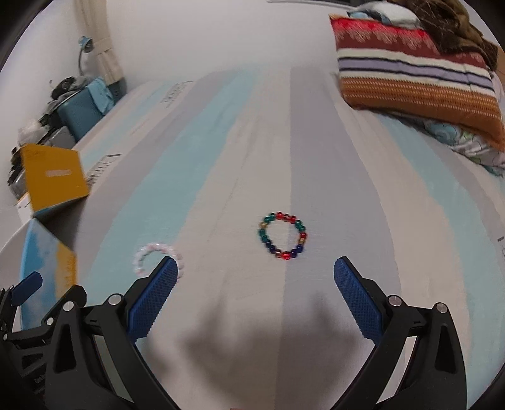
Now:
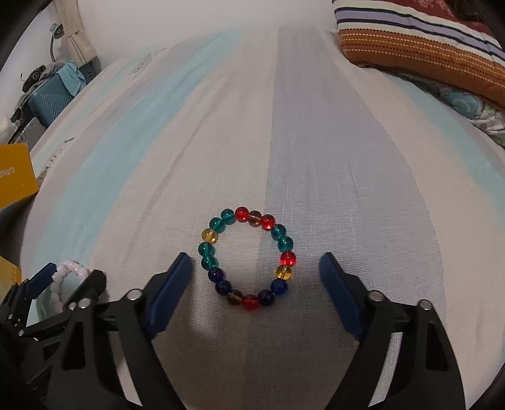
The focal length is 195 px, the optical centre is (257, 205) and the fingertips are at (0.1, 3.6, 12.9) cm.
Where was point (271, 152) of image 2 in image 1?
[292, 182]
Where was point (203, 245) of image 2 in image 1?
[260, 230]
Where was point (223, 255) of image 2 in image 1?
[270, 236]
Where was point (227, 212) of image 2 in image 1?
[271, 214]
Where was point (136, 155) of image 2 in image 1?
[199, 178]
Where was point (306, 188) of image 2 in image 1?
[312, 204]
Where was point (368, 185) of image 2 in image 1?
[353, 205]
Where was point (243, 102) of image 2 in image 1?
[270, 145]
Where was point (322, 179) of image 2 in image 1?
[321, 200]
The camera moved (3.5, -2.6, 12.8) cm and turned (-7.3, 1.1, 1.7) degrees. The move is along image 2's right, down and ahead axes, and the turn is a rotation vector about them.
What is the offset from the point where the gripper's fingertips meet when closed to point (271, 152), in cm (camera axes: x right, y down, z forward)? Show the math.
Same point in image 1: (292, 182)
Lens distortion: small
Without the rotation = (292, 182) rotated by (7.3, -1.1, -1.7) degrees = (288, 155)
Parallax in x = 288 - 271 = 17 px
Pixels from centre = 288 - 257 = 31 px
Depth = (focal length * move right - pixels from centre * move ahead) / parallax = (195 * 3.5 - 31 * 12.8) / 17 = (682.5 - 396.8) / 17 = 285.7 / 17 = 16.8 cm
Right of the camera = (x - centre x) * depth / focal length = (271 - 257) * 16.8 / 195 = 1.2 cm
Down from the camera = (y - centre y) * depth / focal length = (152 - 205) * 16.8 / 195 = -4.6 cm
From the fingertips = (right, down, depth) - fingertips = (1.2, -4.6, 16.8) - (0.1, 3.6, 12.9) = (1.1, -8.2, 3.9) cm
Is that point where the fingertips would close? no
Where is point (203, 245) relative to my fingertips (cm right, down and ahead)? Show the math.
Same point in image 1: (260, 230)
Lens distortion: small
Without the rotation = (260, 230) rotated by (7.3, -1.1, -1.7) degrees = (257, 205)
Parallax in x = 257 - 203 = 54 px
Pixels from centre = 257 - 257 = 0 px
Depth = (focal length * move right - pixels from centre * move ahead) / parallax = (195 * 3.5 - 0 * 12.8) / 54 = (682.5 - 0) / 54 = 682.5 / 54 = 12.6 cm
Right of the camera ~ -3.7 cm
Down from the camera ~ 2.7 cm
From the fingertips = (right, down, depth) - fingertips = (-3.7, 2.7, 12.6) - (0.1, 3.6, 12.9) = (-3.8, -0.9, -0.3) cm
Is that point where the fingertips would close? maybe
